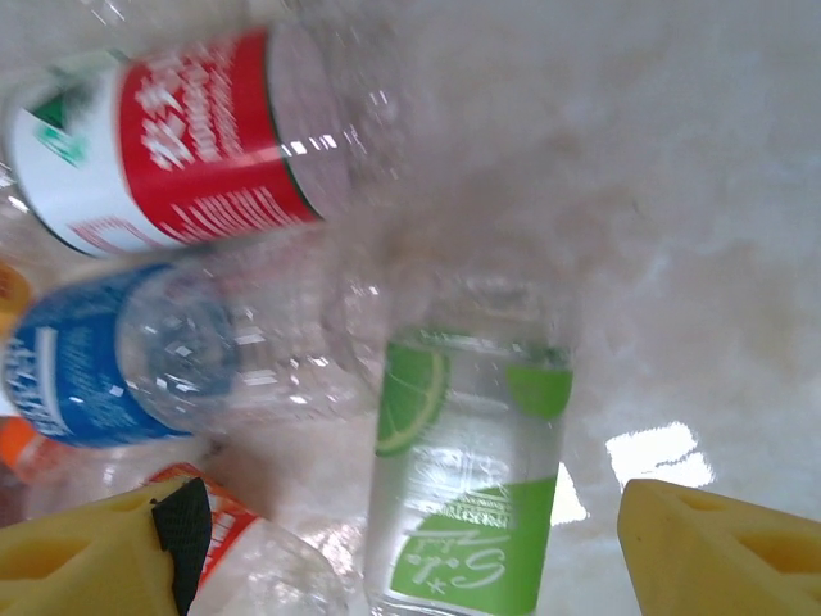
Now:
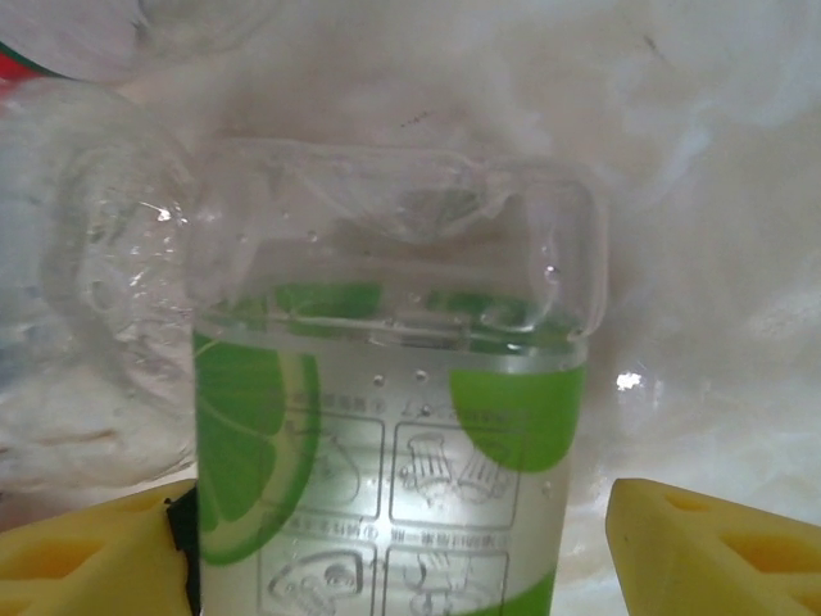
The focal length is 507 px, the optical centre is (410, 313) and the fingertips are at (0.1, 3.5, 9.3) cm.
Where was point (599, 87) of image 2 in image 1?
[603, 229]
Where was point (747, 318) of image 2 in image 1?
[697, 372]
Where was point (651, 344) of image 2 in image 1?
[638, 383]
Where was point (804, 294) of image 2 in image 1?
[734, 359]
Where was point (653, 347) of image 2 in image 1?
[639, 385]
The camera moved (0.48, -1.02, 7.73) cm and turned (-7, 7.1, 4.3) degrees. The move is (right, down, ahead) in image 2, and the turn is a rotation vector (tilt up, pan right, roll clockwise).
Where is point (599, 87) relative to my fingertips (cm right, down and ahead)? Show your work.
Same point in image 1: (603, 229)
Lens distortion: small
Corrected for the turn = (603, 229) rotated by (7, -7.1, -4.3) degrees = (529, 156)
Disparity in x = 529 - 599 = -70 px
Pixels from centre = 529 - 410 = 119 px
Depth = (focal length * move right - pixels from centre * move ahead) / disparity = (507 * 0.48 - 119 * 7.73) / (-70) = (243.36 - 919.87) / (-70) = -676.51 / (-70) = 9.7 cm
Right of the camera = (x - centre x) * depth / focal length = (599 - 410) * 9.7 / 507 = 3.6 cm
Down from the camera = (y - centre y) * depth / focal length = (87 - 313) * 9.7 / 507 = -4.3 cm
From the fingertips = (right, down, depth) - fingertips = (3.6, -4.3, 9.7) - (0.1, 3.5, 9.3) = (3.5, -7.8, 0.4) cm
Would the fingertips close on that exact spot? no
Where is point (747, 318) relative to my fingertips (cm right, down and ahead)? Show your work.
Same point in image 1: (697, 372)
Lens distortion: small
Corrected for the turn = (697, 372) rotated by (7, -7.1, -4.3) degrees = (619, 290)
Disparity in x = 619 - 747 = -128 px
Pixels from centre = 619 - 410 = 209 px
Depth = (focal length * move right - pixels from centre * move ahead) / disparity = (507 * 0.48 - 209 * 7.73) / (-128) = (243.36 - 1615.57) / (-128) = -1372.21 / (-128) = 10.7 cm
Right of the camera = (x - centre x) * depth / focal length = (747 - 410) * 10.7 / 507 = 7.1 cm
Down from the camera = (y - centre y) * depth / focal length = (318 - 313) * 10.7 / 507 = 0.1 cm
From the fingertips = (right, down, depth) - fingertips = (7.1, 0.1, 10.7) - (0.1, 3.5, 9.3) = (7.0, -3.4, 1.4) cm
Would the fingertips close on that exact spot? no
